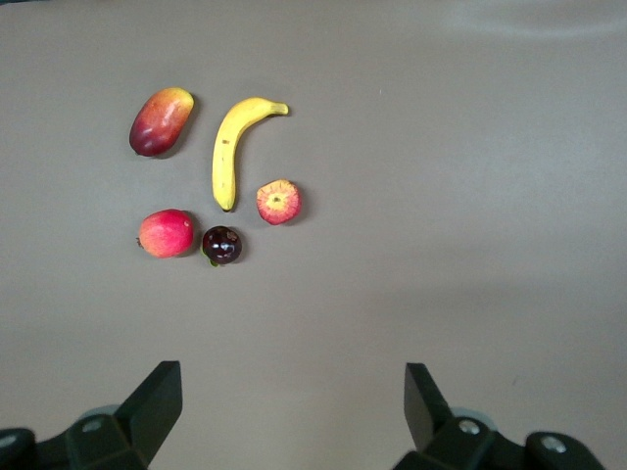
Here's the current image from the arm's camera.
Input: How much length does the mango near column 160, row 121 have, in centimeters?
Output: 11.6 cm
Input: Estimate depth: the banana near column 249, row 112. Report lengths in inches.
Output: 22.8 in
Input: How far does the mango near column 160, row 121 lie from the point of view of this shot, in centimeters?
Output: 56.4 cm
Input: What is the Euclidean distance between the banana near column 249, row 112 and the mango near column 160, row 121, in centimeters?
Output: 13.3 cm
